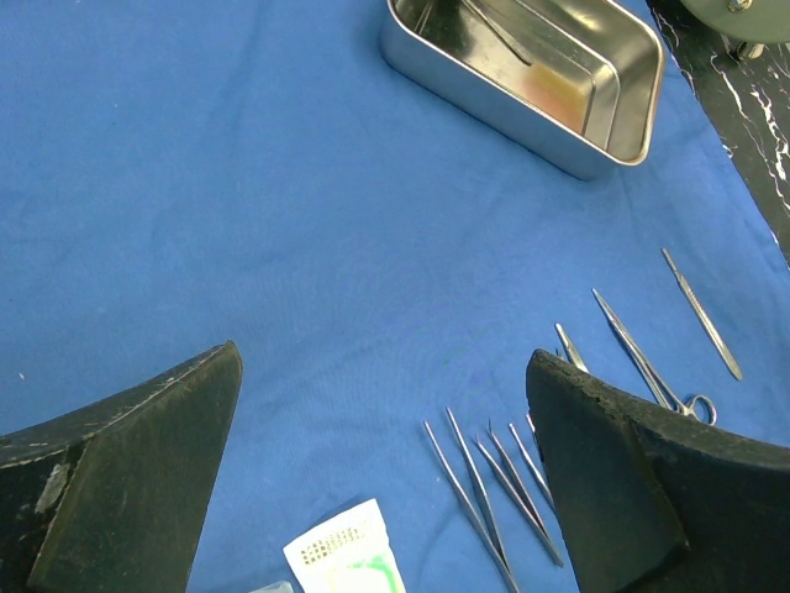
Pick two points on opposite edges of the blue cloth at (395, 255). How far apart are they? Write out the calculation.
Actual size ≈ 34.1 cm
Edge pixels: (395, 72), (395, 555)
Apparent size = 555 - 72 = 483 px
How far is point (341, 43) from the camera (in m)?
0.364
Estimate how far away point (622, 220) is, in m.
0.424
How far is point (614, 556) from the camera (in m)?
0.091
